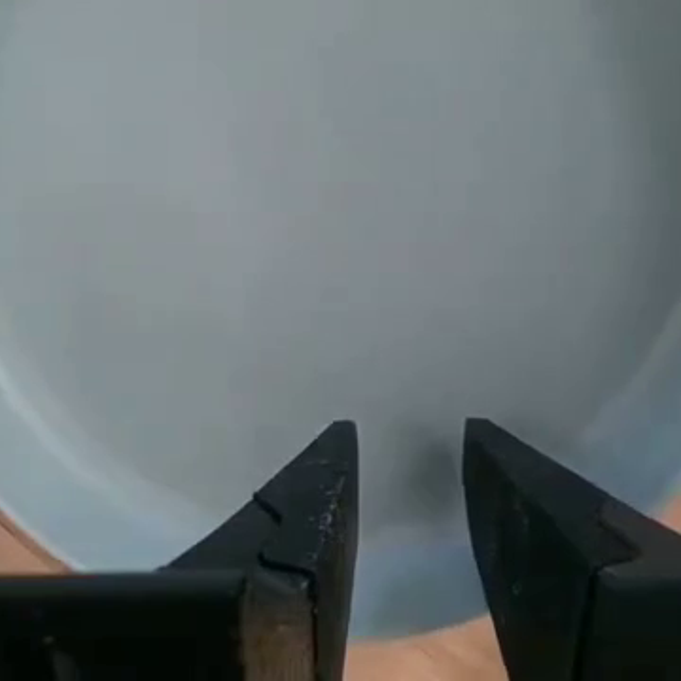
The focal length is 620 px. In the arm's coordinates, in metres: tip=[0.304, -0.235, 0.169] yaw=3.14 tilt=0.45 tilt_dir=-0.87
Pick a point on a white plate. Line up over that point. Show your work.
White plate: at (244, 220)
Going straight down, the gripper lands at: (432, 435)
Offset right in the picture: about -0.040 m
Offset up in the picture: about 0.044 m
Picture right, in the arm's axes = (cos(yaw), sin(yaw)) = (cos(3.14), sin(3.14)) = (-1.000, 0.002)
Picture up, in the arm's axes = (-sin(yaw), cos(yaw)) = (-0.002, -1.000)
Move = offset right * picture right + offset up * picture up = -0.040 * (-1.000, 0.002) + 0.044 * (-0.002, -1.000) = (0.040, -0.044) m
Goal = tip + move = (0.304, -0.235) + (0.040, -0.044) = (0.344, -0.279) m
Length of the move = sqrt(0.040^2 + (-0.044)^2) = 0.059 m
Already lined up (within 0.02 m)? 0.059 >= 0.02, so no
